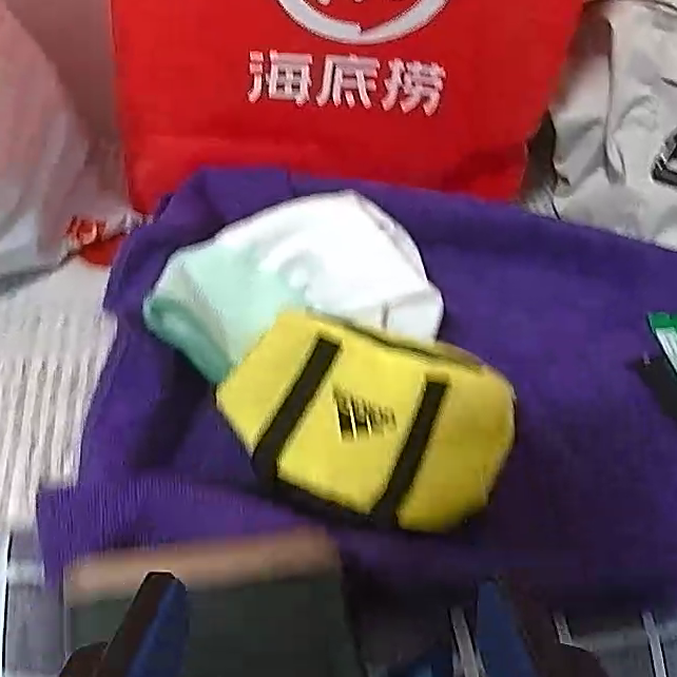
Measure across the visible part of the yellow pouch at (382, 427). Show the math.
Real size ~ 10.9 cm
Endpoints: (217, 388), (505, 456)
Size in pixels = sqrt((505 - 217)**2 + (456 - 388)**2) = 296 px
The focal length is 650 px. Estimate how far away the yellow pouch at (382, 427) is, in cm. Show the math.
Depth = focal length * real size / size in pixels = 650 * 10.9 / 296 = 23.9 cm
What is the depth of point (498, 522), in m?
0.25
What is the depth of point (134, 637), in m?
0.09
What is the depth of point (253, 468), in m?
0.23
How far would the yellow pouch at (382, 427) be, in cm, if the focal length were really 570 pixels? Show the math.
Depth = focal length * real size / size in pixels = 570 * 10.9 / 296 = 21.0 cm
